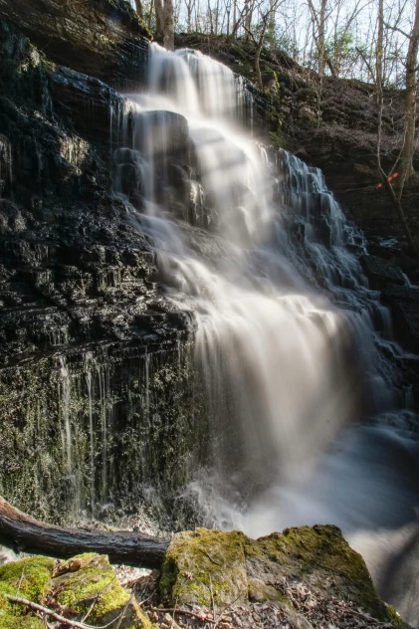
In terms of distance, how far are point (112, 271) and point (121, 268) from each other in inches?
8.0

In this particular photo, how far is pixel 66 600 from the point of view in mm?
1826

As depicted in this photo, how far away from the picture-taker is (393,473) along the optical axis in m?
6.42

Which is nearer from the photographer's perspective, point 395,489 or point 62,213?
point 395,489

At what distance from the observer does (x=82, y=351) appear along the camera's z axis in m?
4.52

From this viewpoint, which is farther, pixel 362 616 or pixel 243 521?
pixel 243 521

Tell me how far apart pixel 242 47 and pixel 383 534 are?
808 inches

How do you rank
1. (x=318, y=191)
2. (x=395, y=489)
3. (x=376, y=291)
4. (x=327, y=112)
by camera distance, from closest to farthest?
(x=395, y=489) < (x=376, y=291) < (x=318, y=191) < (x=327, y=112)

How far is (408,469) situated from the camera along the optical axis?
653 cm

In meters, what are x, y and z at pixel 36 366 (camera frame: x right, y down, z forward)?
(-1.77, 0.53, 4.16)

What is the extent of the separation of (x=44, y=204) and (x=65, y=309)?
10.1 ft

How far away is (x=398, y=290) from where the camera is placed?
1037cm

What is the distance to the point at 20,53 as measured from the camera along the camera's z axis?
8268 millimetres

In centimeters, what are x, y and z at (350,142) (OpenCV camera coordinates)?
(524, -638, 1446)

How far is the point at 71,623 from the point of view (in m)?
1.66

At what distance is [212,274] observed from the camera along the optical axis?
8046mm

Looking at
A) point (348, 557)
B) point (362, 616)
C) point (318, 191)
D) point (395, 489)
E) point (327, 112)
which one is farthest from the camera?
point (327, 112)

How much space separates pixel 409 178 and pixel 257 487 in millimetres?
11638

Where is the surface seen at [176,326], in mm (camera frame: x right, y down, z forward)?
(-451, 161, 5531)

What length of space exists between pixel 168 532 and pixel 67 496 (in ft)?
4.03

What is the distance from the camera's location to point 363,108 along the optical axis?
1796 centimetres

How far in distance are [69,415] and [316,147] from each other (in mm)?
13884
